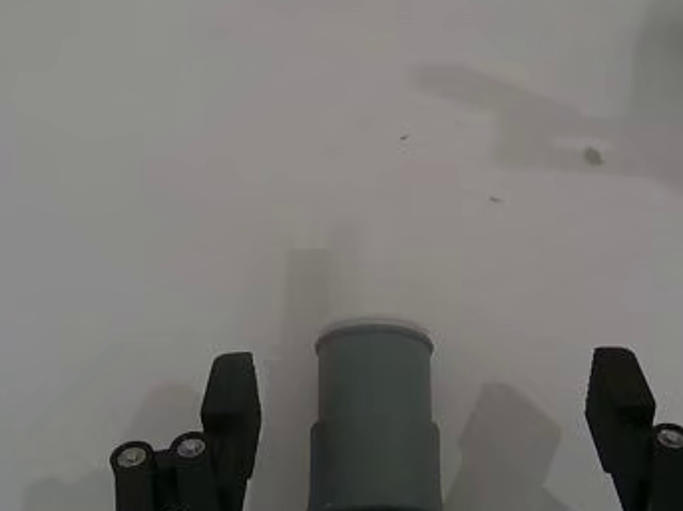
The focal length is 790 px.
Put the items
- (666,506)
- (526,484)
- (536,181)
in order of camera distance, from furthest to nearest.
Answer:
(536,181), (526,484), (666,506)

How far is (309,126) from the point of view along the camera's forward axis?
21.9cm

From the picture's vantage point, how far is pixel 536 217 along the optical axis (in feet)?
0.705

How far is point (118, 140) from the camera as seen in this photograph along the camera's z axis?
8.20 inches

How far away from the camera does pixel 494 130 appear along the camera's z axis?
0.227m

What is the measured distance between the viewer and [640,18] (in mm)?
259

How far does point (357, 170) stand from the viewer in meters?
0.214

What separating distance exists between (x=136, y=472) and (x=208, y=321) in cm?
5.2

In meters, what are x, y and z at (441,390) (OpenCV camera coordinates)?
(0.024, 0.033, 0.187)

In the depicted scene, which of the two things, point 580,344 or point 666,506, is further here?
point 580,344

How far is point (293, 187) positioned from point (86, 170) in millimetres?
52

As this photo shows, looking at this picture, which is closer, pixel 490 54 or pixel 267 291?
pixel 267 291

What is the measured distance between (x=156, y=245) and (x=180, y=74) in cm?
5.4

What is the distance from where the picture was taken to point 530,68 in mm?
241

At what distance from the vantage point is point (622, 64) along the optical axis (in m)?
0.247

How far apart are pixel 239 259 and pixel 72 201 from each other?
0.043 metres

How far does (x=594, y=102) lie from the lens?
23.8 centimetres

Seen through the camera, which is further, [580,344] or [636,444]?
[580,344]

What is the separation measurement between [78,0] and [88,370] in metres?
0.111

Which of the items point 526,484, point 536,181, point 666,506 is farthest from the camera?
point 536,181

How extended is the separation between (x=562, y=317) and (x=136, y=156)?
118 mm

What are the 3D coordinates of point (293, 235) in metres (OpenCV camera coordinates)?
(-0.012, -0.005, 0.202)

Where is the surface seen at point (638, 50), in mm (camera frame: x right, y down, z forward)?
(97, -67, 251)
